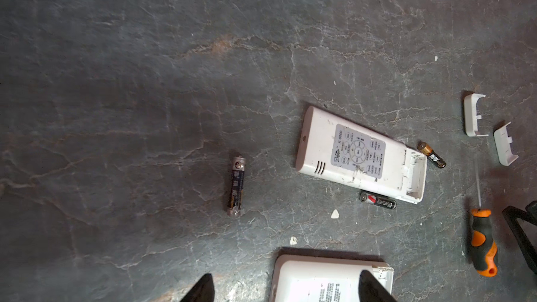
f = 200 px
State the lateral offset of the orange-and-black screwdriver @ (x=482, y=245) with respect to the gripper tips. Use cm. Roughly is fine. Just the number. Positive means left. Answer: -26
Would the orange-and-black screwdriver @ (x=482, y=245) remain out ahead of the end effector after it moves 24 cm forward? Answer: No.
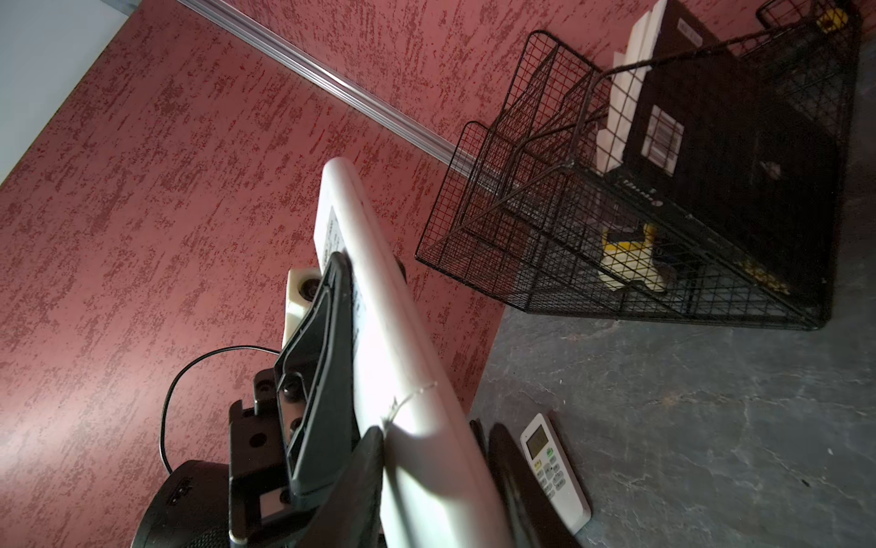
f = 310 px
State the lateral offset of the white remote control @ (x=549, y=463) with respect to the gripper tips. Use cm. Roughly is fine. Just the number. Use signs: + is left. Answer: -15
Would the white remote control @ (x=549, y=463) remain out ahead of the end effector after it moves 37 cm forward? Answer: No.
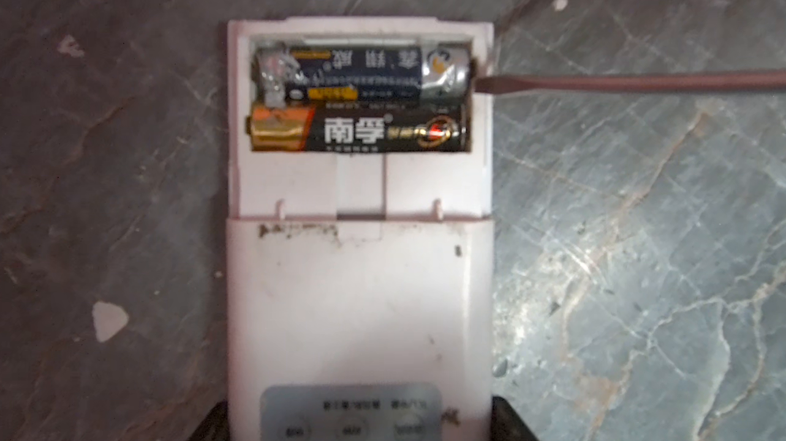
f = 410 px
Would the blue-and-silver battery @ (x=423, y=73) remain out ahead of the end effector after it moves 1.1 cm forward? Answer: Yes.
